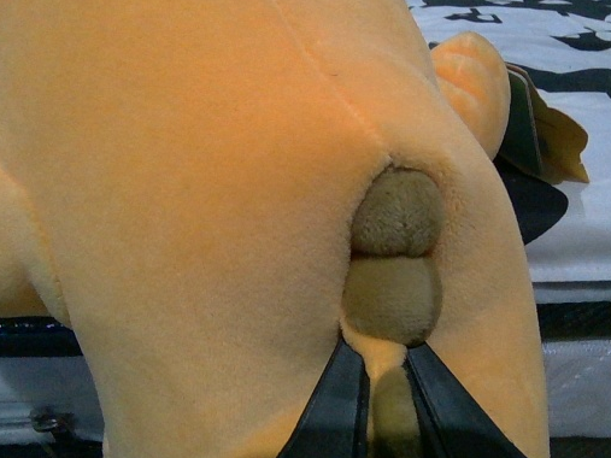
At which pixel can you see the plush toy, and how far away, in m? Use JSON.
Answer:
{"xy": [192, 148], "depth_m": 0.088}

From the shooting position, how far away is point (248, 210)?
0.274 ft

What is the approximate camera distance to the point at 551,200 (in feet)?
0.611

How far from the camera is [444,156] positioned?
82mm

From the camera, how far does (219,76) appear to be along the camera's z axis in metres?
0.090

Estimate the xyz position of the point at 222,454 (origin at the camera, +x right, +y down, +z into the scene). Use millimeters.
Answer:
(-15, 42, 91)

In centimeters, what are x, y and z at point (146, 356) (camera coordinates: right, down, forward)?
(-3.1, 2.5, 9.5)

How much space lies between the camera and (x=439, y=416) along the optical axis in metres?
0.070

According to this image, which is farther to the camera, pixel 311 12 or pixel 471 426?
pixel 311 12

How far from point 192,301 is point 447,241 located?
0.158 feet

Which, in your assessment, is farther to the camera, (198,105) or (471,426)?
(198,105)

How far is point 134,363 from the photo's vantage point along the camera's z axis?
0.098 meters

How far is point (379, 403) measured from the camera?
0.263 ft

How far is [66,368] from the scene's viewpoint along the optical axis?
0.633 feet

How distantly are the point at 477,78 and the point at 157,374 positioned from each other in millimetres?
141

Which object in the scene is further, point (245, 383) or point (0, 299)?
point (0, 299)

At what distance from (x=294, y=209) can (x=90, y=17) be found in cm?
6.4

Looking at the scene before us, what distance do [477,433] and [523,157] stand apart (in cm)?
15.6
